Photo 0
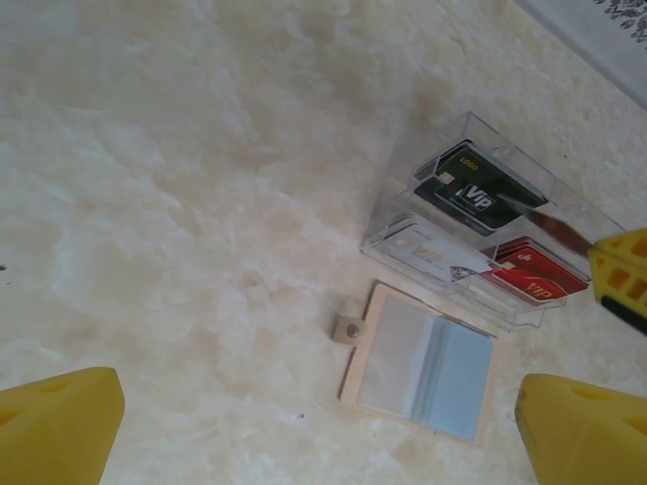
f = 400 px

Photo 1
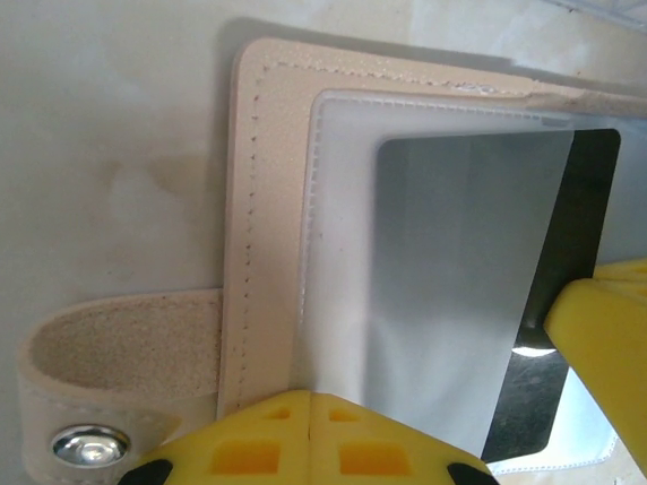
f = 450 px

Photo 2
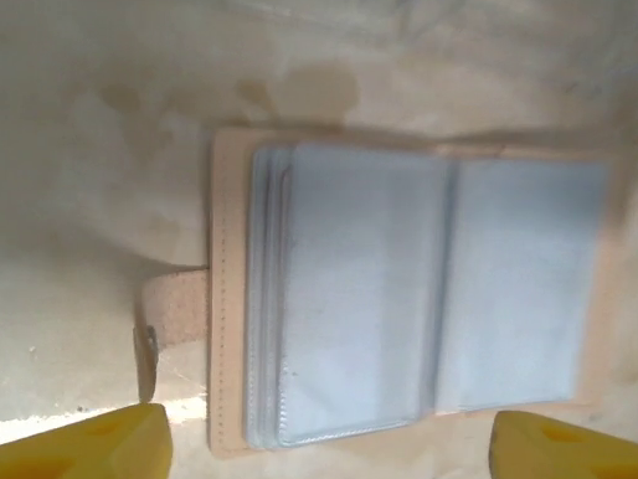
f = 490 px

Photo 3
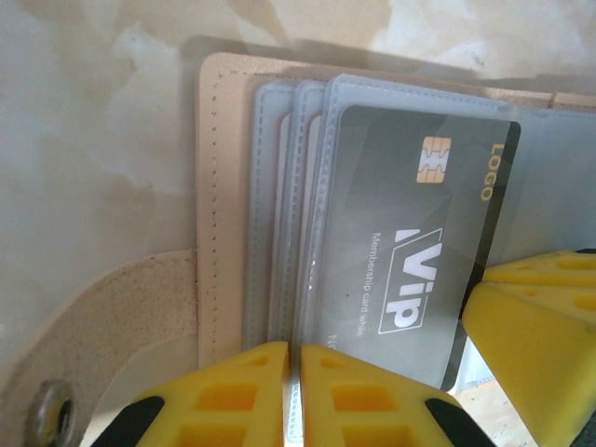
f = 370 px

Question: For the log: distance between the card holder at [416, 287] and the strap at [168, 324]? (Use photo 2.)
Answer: Straight-line distance, the card holder at [416, 287] to the strap at [168, 324]: 3.2 inches.

